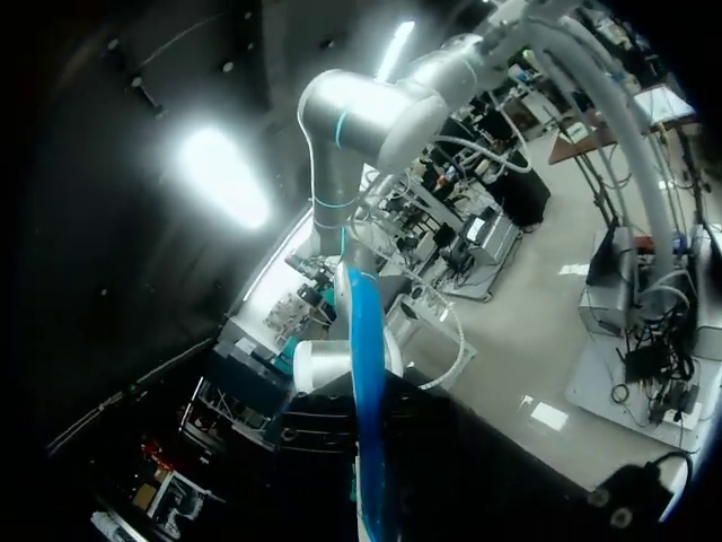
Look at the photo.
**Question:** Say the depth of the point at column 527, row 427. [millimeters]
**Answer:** About 690 millimeters.

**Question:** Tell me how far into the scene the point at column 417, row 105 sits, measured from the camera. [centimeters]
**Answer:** Close to 22.3 centimeters.

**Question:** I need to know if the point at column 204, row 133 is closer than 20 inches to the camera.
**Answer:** No.

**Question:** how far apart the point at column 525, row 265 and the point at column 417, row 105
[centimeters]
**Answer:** Close to 154.7 centimeters.

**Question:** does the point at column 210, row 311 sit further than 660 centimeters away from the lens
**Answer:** No.

